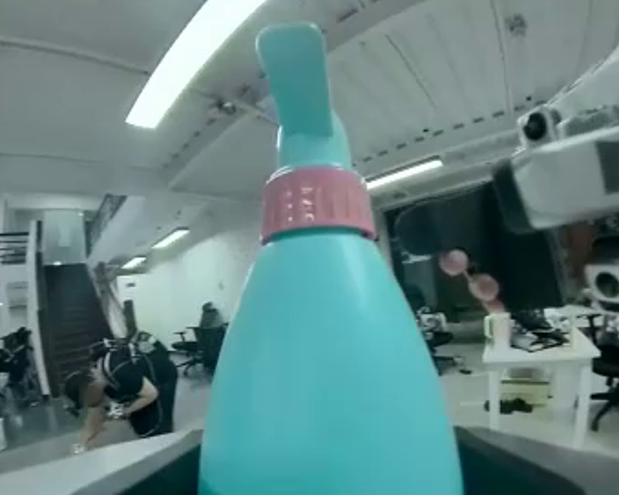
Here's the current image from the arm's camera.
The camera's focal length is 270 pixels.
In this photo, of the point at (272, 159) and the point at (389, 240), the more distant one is the point at (389, 240).
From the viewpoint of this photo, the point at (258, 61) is 1.90 m away.
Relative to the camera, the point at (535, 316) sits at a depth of 1.17 m.
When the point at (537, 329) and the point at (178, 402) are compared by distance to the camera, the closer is the point at (537, 329).
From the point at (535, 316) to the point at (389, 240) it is 4.43 m.
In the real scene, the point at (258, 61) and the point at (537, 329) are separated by 2.51 m, point to point.
